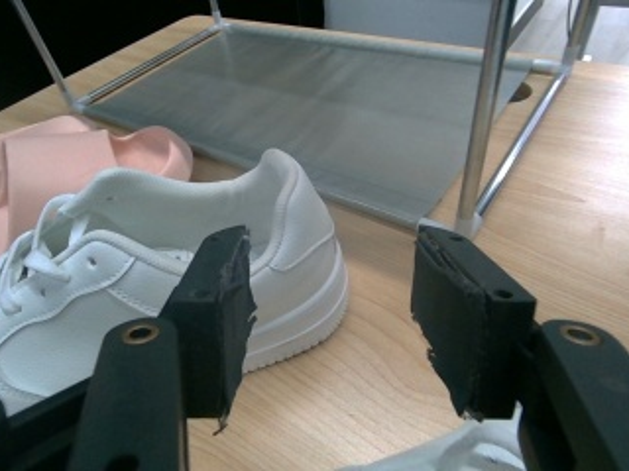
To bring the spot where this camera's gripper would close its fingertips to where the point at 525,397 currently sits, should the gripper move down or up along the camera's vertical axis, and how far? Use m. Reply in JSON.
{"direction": "down", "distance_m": 0.019}

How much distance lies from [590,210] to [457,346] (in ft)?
0.879

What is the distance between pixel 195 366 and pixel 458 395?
0.049m

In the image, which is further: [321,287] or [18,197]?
[18,197]

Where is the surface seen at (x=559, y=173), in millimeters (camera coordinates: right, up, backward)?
(181, 46, -323)

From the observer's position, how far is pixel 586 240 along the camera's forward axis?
0.277 metres

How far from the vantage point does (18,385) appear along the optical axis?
7.52 inches

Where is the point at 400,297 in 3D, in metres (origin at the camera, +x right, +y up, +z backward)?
(0.052, -0.038, -0.262)

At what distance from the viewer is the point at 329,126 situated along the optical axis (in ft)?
1.317

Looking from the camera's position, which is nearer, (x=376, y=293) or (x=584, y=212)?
(x=376, y=293)

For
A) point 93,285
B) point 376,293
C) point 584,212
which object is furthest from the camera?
point 584,212

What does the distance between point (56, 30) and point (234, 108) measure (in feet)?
2.057

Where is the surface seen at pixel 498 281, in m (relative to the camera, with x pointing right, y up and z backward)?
(0.033, -0.008, -0.078)

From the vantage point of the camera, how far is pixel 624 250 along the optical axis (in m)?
0.268

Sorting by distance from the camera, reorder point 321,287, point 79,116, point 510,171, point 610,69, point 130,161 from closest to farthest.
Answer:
point 321,287
point 510,171
point 130,161
point 610,69
point 79,116

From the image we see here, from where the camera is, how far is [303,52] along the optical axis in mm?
527

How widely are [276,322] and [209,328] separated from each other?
147mm

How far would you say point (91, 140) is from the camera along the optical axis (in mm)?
325

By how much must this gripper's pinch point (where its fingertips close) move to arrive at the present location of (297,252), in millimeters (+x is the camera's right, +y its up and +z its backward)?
(-12, 1, -89)

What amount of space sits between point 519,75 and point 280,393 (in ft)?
1.240

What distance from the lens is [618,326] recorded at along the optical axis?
0.234 metres

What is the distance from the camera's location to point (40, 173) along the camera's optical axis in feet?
0.947

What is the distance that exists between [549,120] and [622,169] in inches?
2.98

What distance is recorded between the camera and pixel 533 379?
0.071 metres

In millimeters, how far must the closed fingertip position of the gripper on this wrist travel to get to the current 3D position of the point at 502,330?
49

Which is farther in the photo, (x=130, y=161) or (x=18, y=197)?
(x=130, y=161)

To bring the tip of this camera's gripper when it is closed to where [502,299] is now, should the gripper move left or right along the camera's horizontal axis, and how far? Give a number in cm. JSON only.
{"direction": "right", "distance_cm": 2.7}
